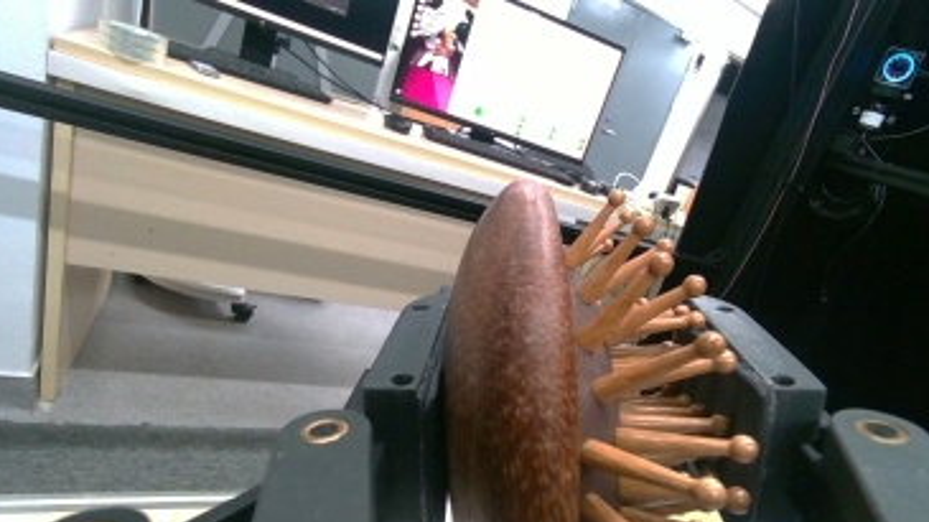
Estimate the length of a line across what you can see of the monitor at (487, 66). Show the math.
Physical size ≈ 59.2 cm
Edges: (406, 39), (601, 104)
Size in pixels = √((601 - 406)² + (104 - 39)²) = 206 px
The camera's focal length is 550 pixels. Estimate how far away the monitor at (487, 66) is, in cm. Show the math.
Depth = focal length · physical size / size in pixels = 550 · 59.2 / 206 = 158.1 cm
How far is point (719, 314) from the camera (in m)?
0.110
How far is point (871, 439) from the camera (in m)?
0.070
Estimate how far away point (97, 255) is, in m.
1.091
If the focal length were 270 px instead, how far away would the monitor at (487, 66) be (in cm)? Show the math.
Depth = focal length · physical size / size in pixels = 270 · 59.2 / 206 = 77.6 cm
